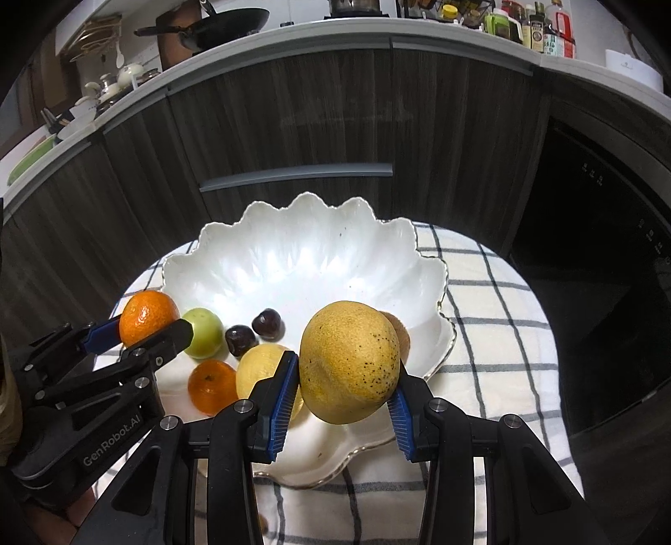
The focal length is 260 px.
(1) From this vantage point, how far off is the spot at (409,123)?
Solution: 20.1 inches
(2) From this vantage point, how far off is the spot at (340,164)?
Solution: 24.5 inches
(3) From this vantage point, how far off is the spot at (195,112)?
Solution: 19.6 inches
